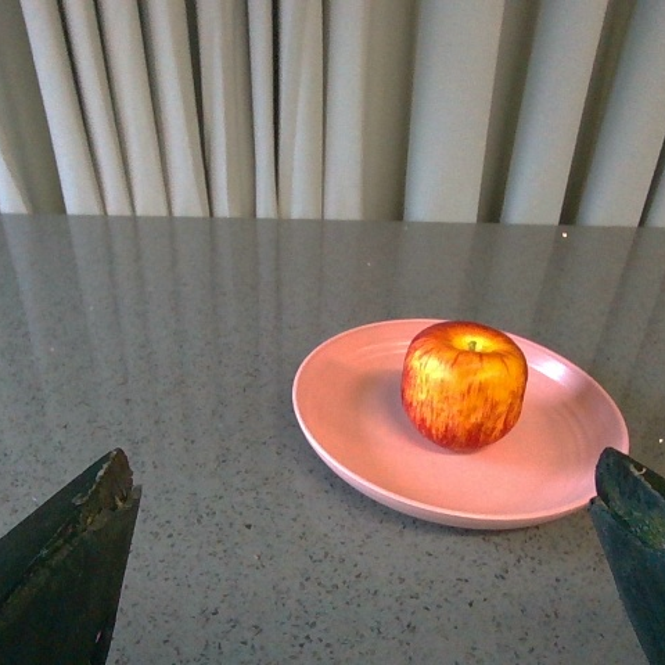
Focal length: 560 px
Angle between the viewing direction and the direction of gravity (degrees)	62°
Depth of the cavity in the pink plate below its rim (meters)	0.024 m
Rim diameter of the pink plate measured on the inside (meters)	0.185 m
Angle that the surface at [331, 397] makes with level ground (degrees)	32°
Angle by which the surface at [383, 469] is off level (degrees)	2°
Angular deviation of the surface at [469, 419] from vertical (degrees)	2°
